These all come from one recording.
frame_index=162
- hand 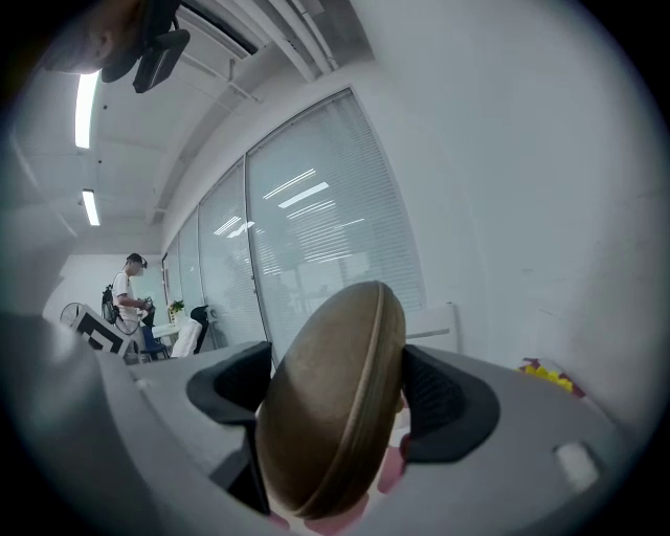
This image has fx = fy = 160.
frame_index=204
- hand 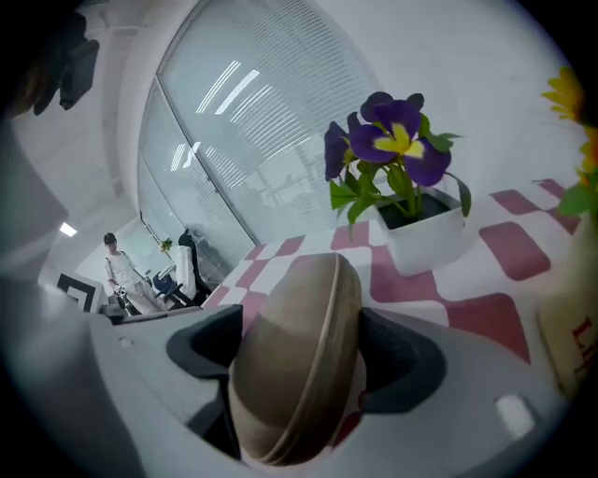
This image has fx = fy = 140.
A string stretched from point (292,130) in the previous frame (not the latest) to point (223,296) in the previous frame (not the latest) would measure 1.59 meters.
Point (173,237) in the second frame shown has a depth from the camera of 2.01 meters.
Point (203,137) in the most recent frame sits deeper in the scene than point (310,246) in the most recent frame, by 0.41 meters.
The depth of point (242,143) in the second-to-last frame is 1.21 meters.
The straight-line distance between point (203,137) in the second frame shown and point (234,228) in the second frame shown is 0.72 meters.
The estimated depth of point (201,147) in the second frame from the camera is 0.75 meters.
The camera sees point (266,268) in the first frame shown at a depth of 1.07 meters.
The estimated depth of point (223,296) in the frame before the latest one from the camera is 1.35 meters.
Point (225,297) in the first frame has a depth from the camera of 1.34 meters.
